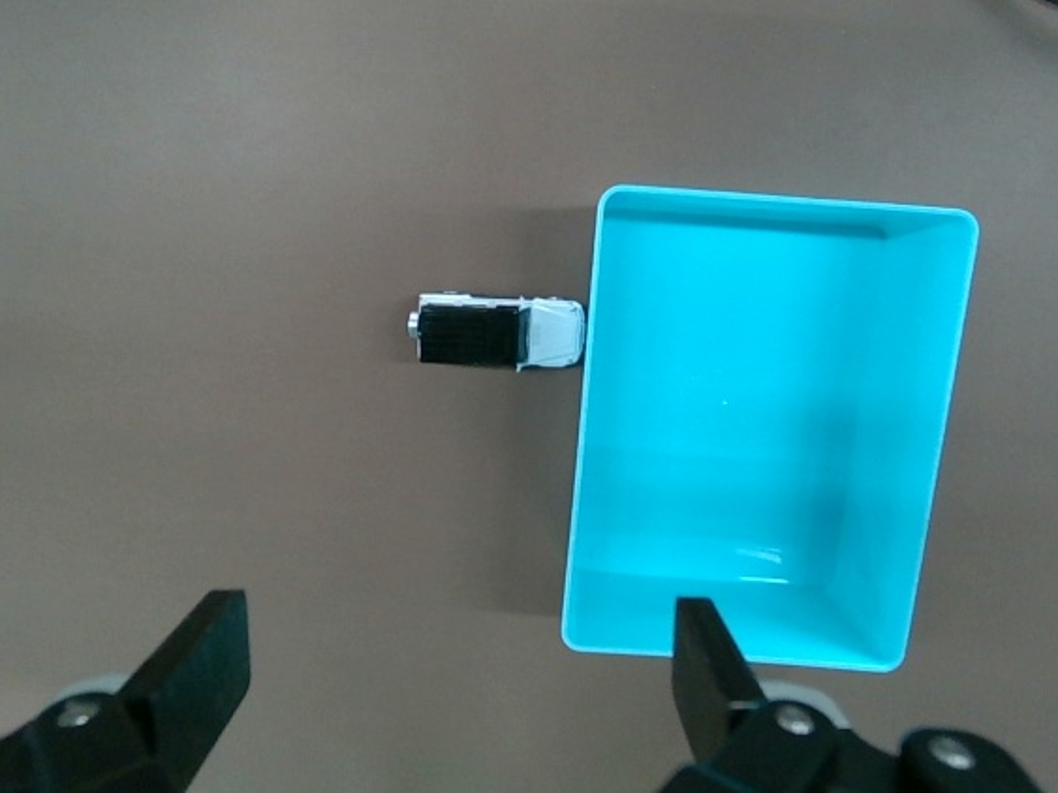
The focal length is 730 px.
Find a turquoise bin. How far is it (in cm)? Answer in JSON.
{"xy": [777, 337], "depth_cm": 56.7}
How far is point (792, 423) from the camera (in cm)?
57.9
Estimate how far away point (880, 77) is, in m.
0.532
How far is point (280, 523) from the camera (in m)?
0.601
